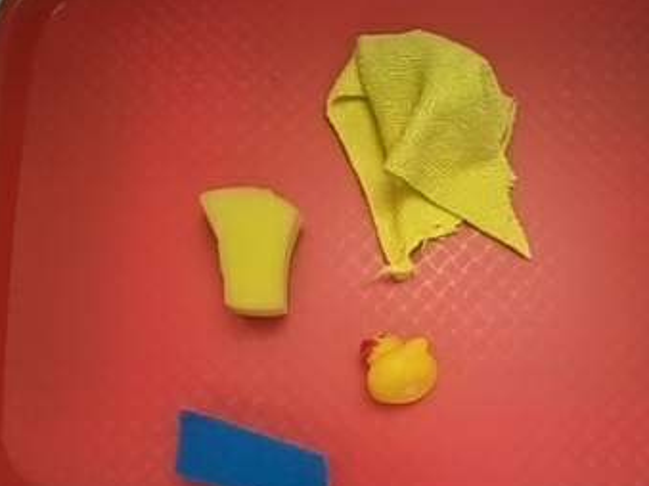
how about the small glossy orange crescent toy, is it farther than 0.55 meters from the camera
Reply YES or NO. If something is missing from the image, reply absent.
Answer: absent
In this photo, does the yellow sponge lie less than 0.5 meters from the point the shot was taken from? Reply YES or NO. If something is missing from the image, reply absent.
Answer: YES
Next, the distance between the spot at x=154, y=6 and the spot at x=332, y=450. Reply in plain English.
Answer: Measured point to point, the spot at x=154, y=6 and the spot at x=332, y=450 are 0.241 meters apart.
